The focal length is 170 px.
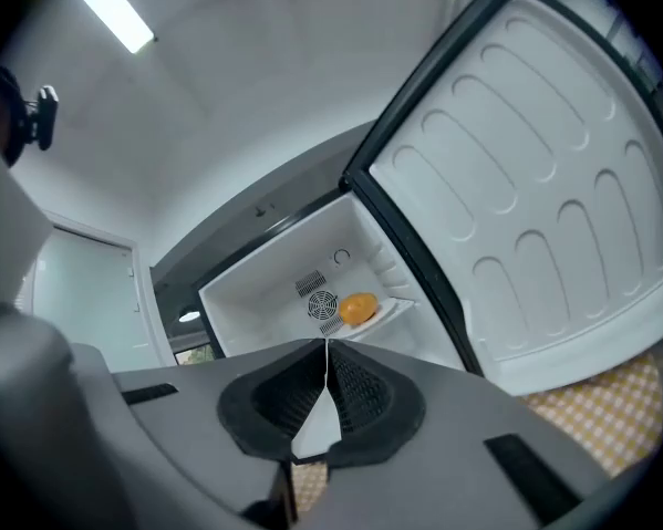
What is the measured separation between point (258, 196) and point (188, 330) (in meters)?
3.780

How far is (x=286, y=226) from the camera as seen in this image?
310 mm

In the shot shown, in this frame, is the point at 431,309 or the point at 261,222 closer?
the point at 431,309

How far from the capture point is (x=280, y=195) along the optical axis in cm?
292.7

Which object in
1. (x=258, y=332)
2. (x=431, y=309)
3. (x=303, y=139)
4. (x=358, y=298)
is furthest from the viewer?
(x=303, y=139)

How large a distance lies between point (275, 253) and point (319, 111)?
6.052 ft

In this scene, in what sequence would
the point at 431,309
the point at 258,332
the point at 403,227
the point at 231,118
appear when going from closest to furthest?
1. the point at 403,227
2. the point at 431,309
3. the point at 258,332
4. the point at 231,118

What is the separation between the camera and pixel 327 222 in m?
0.342

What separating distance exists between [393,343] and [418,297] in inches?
9.72

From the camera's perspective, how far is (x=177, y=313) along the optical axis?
116.39 inches

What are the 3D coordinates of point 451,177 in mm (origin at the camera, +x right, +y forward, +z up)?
(146, 165, 105)

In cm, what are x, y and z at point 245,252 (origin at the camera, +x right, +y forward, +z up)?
(-17.1, 30.8, 2.4)

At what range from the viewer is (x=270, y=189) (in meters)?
1.395

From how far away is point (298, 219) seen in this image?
1.014 feet

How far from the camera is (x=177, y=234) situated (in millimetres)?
1254

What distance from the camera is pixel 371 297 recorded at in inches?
14.57

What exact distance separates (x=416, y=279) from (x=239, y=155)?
6.063 feet

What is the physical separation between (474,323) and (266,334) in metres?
0.489

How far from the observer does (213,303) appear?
315 mm

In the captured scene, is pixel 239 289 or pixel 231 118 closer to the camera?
pixel 239 289

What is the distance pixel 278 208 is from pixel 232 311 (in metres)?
3.211

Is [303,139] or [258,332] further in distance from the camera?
[303,139]

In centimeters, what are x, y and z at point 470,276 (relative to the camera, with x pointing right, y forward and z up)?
(18.0, 18.1, -1.5)
